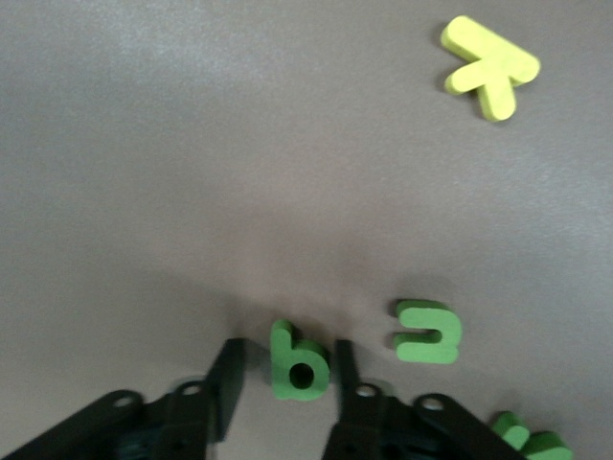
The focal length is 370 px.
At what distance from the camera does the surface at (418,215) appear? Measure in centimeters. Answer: Approximately 14.1 cm.
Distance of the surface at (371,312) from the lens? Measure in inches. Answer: Approximately 5.9 in.
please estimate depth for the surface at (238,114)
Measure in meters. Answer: Approximately 0.137 m.
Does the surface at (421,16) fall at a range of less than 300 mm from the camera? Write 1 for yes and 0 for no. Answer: 1
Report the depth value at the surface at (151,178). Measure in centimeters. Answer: Approximately 14.4 cm.
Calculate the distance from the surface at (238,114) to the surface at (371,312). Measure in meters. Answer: Approximately 0.093 m.
